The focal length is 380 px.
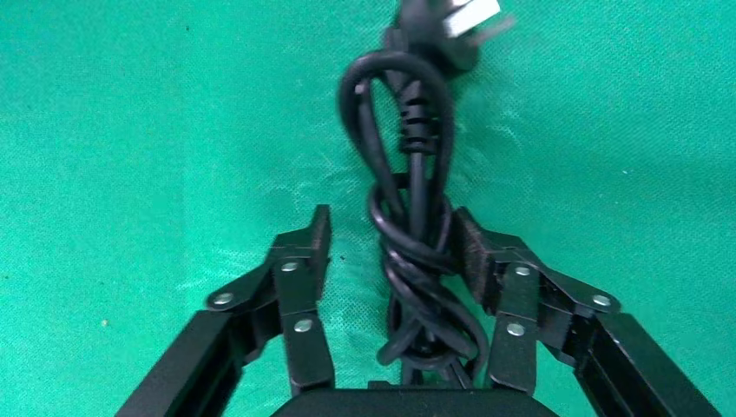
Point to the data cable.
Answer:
(414, 243)

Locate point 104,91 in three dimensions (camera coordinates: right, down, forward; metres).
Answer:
(-0.124, -0.057, 0.176)

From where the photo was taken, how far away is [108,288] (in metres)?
0.193

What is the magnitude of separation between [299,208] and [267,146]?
31 millimetres

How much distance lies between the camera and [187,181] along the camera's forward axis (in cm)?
17.7

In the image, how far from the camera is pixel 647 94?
15.2 cm

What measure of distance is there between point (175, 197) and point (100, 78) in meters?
0.065

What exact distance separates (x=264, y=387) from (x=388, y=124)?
0.449 ft

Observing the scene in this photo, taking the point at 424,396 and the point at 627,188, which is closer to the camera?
the point at 424,396

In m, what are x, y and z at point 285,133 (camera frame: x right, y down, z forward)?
(-0.037, -0.035, 0.167)

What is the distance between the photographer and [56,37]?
17.5 cm

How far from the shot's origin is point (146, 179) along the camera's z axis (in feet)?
0.590

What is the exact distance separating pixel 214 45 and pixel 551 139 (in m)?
0.152

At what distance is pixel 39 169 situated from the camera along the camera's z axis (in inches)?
7.41

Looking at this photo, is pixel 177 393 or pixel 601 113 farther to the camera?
pixel 601 113

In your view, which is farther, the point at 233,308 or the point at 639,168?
the point at 639,168

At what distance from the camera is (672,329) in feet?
0.534

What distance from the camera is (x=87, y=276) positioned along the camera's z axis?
0.194 metres
